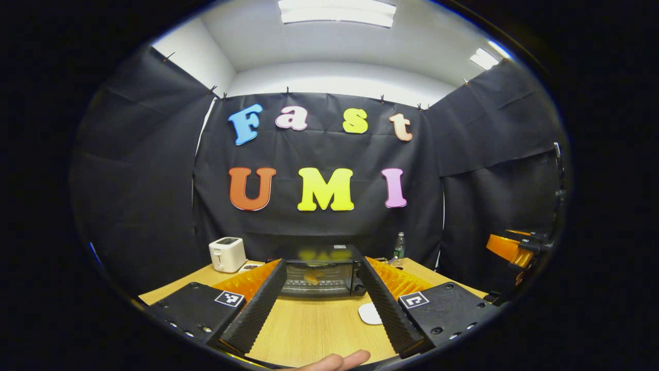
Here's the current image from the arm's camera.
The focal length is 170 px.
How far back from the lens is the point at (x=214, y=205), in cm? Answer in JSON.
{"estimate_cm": 81.5}
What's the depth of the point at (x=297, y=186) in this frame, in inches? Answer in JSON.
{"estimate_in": 35.7}
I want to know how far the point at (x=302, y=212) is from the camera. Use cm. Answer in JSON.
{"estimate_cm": 88.3}
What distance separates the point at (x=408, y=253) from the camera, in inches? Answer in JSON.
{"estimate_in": 35.5}
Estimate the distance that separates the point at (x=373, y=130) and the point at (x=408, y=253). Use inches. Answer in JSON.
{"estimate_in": 38.1}
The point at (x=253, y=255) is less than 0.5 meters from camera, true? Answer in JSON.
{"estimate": false}
